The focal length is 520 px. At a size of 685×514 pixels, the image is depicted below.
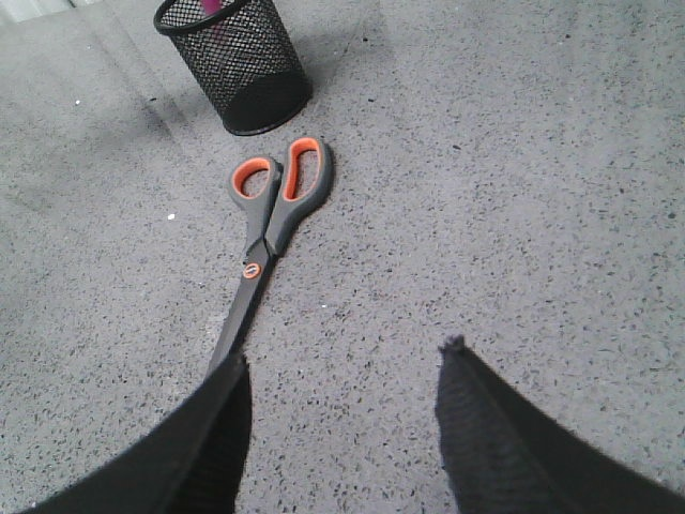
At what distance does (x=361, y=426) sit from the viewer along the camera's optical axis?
0.786 feet

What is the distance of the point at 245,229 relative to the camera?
35.8cm

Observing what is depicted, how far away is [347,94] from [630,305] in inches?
10.60

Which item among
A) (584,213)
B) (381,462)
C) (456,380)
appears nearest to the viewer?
(456,380)

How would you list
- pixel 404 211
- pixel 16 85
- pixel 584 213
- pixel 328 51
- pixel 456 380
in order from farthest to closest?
pixel 16 85, pixel 328 51, pixel 404 211, pixel 584 213, pixel 456 380

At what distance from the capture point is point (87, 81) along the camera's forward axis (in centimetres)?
62.9

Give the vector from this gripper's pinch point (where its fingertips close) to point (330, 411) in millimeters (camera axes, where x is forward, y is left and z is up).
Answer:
(132, 8, -47)

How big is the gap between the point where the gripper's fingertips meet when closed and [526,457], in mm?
52

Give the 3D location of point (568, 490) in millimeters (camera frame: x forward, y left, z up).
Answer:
(63, -26, -29)

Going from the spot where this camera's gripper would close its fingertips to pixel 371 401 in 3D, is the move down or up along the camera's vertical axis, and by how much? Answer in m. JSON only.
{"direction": "down", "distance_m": 0.041}

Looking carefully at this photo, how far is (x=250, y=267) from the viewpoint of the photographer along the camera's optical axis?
1.047ft

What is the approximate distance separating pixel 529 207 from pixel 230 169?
23.0 centimetres

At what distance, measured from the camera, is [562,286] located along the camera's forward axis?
0.249 m

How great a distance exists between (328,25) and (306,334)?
0.344m

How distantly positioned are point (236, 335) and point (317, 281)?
0.055 m

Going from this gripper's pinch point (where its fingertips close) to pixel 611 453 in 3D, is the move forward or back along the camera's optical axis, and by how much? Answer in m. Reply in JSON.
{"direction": "forward", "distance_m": 0.081}

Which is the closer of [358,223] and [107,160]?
[358,223]

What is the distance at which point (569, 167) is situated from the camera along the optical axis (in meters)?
0.293

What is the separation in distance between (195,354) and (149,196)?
0.176m

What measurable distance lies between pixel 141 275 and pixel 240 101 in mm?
155

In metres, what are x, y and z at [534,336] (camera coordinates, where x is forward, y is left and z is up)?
(0.238, -0.085, -0.041)

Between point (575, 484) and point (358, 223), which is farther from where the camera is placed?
point (358, 223)

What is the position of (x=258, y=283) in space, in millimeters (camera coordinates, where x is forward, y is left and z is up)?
(311, 52, -22)

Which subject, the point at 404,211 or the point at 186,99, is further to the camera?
the point at 186,99

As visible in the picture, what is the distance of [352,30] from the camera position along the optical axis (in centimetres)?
48.3

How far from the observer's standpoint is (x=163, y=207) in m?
0.408

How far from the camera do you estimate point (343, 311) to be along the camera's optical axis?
0.284m
